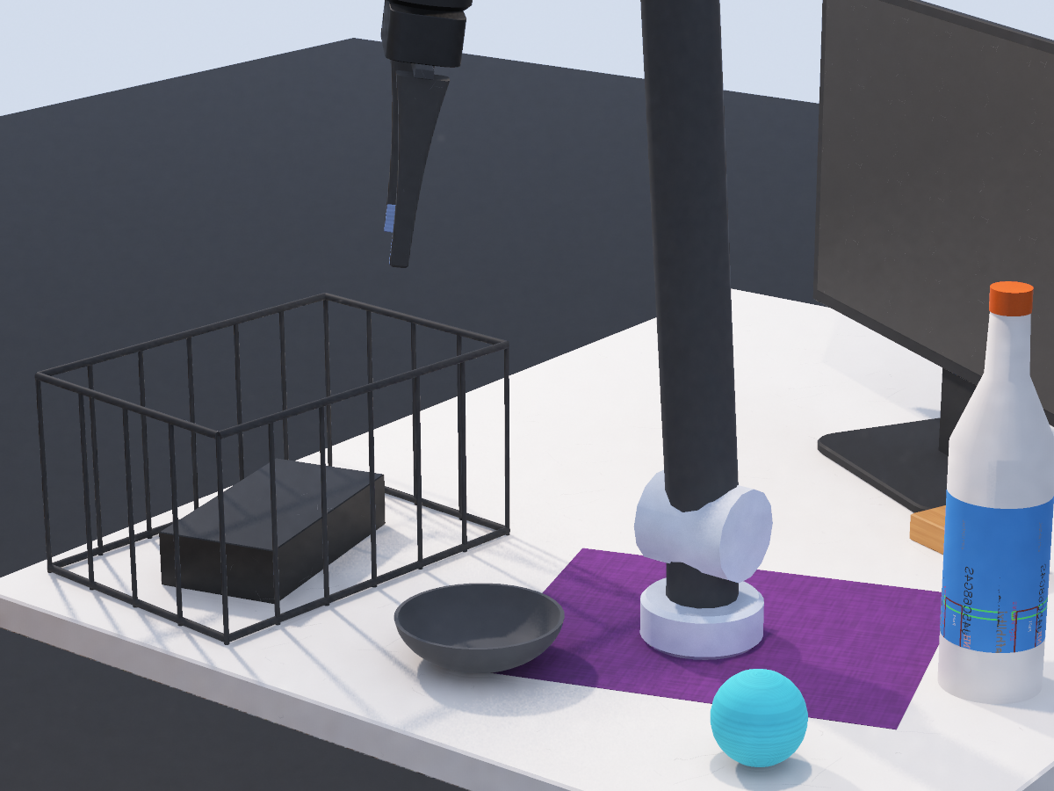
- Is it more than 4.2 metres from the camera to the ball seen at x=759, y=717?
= No.
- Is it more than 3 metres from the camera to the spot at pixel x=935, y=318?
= No.
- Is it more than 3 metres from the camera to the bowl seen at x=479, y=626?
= No.
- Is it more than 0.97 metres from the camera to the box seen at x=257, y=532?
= Yes.
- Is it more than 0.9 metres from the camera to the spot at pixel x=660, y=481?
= Yes.
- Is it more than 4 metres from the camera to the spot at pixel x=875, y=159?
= No.
